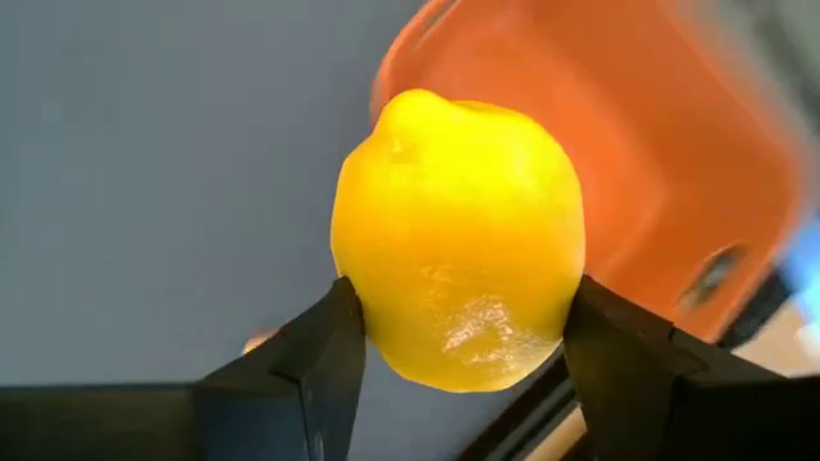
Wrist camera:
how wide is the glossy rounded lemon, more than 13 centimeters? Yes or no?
No.
